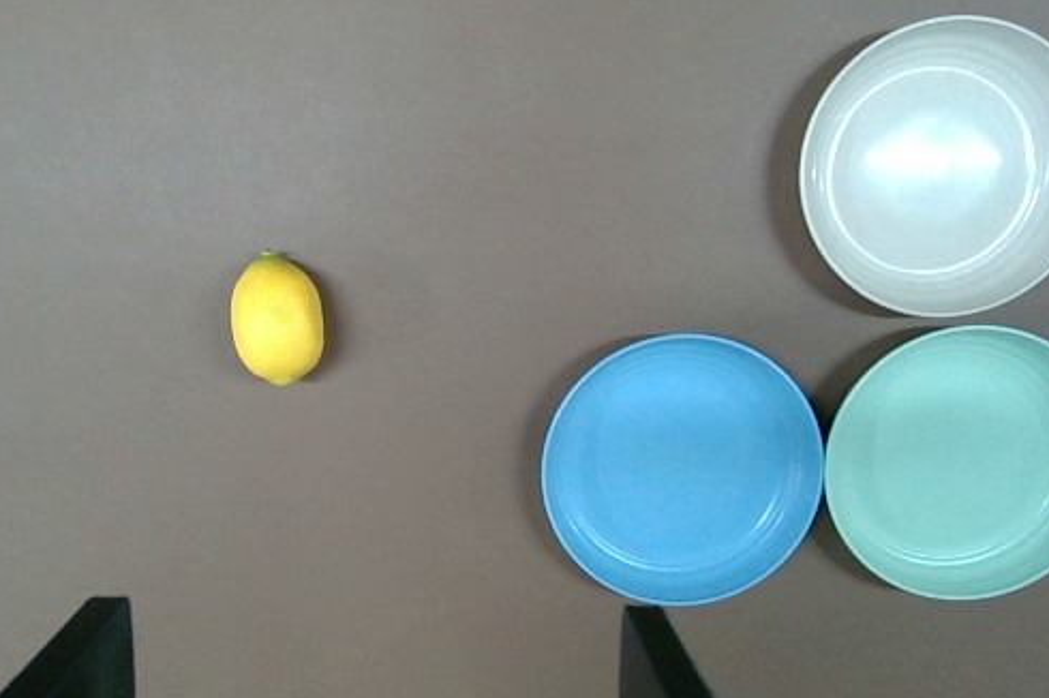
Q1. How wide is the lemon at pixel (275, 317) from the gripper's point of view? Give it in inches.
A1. 2.5 in

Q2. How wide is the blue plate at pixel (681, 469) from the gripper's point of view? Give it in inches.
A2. 7.8 in

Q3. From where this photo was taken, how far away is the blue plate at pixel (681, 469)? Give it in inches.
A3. 23.7 in

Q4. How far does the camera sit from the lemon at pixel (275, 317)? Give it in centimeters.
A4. 54.9 cm

